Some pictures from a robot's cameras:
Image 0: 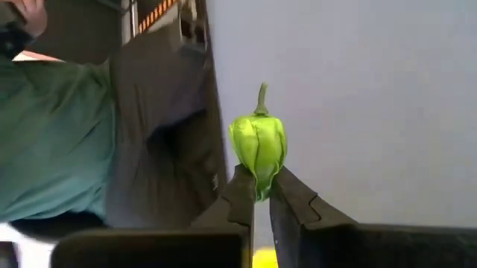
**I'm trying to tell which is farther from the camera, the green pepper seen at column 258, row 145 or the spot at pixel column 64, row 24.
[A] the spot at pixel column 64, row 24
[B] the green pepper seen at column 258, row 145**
A

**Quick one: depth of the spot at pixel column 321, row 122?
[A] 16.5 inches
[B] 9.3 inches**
B

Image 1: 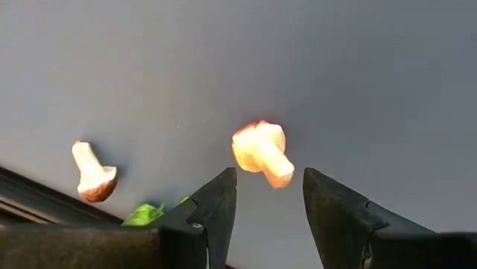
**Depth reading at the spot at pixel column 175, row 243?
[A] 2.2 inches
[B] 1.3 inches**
A

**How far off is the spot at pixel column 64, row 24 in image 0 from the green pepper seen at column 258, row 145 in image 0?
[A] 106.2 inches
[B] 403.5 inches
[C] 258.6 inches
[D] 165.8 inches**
A

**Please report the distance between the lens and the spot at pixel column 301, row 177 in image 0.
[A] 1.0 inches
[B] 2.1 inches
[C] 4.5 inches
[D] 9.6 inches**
D

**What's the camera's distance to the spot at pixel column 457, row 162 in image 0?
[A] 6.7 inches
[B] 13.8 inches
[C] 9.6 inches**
A

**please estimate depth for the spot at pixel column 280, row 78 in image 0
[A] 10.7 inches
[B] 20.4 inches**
A

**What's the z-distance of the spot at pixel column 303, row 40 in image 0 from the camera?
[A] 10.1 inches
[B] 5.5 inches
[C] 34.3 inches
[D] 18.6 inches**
A

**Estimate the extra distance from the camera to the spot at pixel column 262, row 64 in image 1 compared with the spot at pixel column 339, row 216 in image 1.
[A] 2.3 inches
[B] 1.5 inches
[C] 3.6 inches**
B

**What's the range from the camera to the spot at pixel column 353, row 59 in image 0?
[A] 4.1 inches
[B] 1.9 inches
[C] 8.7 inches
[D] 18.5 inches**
C

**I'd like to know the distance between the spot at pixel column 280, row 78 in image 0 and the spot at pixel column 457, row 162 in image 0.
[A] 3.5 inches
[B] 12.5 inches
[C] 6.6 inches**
C

